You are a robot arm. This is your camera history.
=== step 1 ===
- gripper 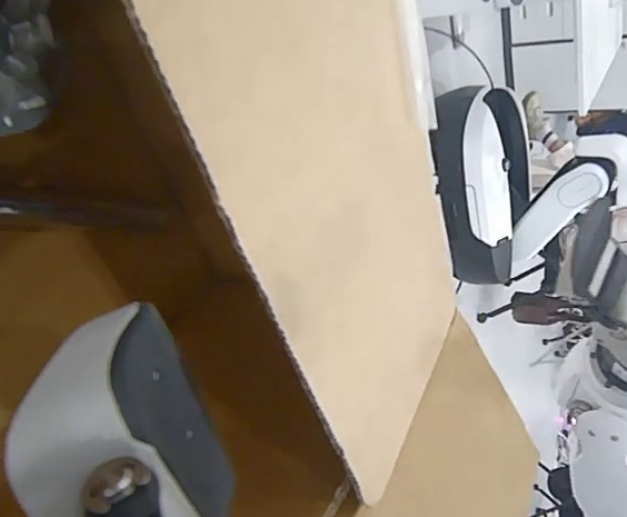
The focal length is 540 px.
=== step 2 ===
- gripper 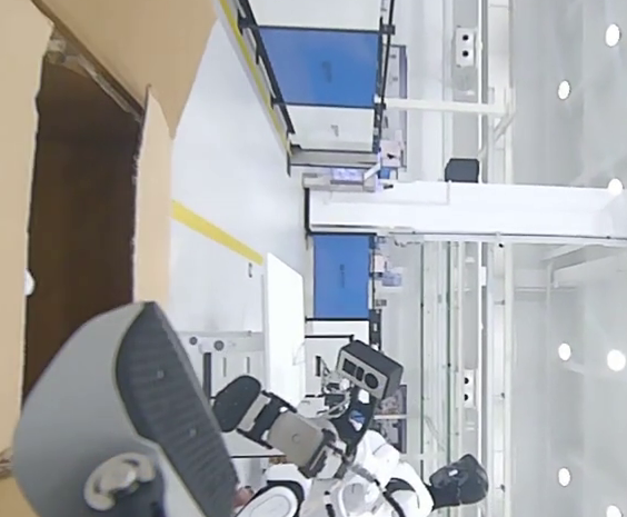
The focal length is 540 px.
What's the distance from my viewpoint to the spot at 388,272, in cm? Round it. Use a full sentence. The spot at 388,272 has a depth from the camera of 711 centimeters.
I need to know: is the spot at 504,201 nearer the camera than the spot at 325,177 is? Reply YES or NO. YES.
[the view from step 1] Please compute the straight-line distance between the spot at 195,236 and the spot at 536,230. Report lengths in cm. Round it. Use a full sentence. Between the spot at 195,236 and the spot at 536,230, the distance is 177 centimeters.
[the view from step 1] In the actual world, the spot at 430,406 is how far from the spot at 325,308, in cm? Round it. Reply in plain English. Straight-line distance, the spot at 430,406 to the spot at 325,308: 10 centimeters.
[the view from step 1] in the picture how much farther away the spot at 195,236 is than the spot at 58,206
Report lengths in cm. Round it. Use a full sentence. Along the optical axis, the spot at 195,236 is offset behind the spot at 58,206 by 7 centimeters.
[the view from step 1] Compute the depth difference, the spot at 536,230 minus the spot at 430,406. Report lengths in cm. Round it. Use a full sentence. The front-to-back separation from the spot at 430,406 back to the spot at 536,230 is 163 centimeters.
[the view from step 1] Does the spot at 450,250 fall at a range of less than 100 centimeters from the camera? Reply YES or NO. NO.
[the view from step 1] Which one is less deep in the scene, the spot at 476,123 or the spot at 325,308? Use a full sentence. Weighing the spot at 476,123 against the spot at 325,308 for camera distance, the nearer is the spot at 325,308.
